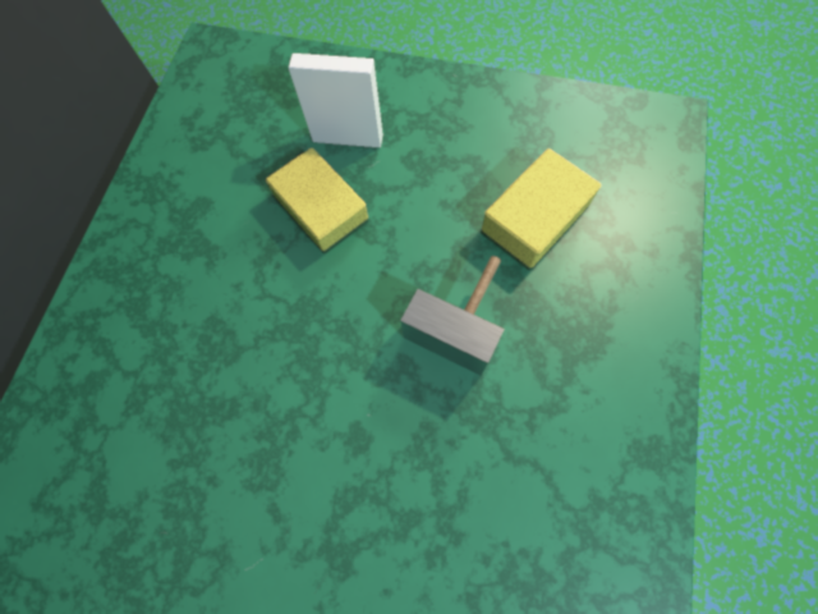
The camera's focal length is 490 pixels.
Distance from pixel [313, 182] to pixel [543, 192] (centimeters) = 21.5
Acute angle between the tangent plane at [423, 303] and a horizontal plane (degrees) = 0
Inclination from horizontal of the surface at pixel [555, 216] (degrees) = 0
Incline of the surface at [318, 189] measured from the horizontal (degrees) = 0
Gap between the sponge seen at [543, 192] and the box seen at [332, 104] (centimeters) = 14.2
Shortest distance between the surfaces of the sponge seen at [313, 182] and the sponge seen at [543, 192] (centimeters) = 11.1
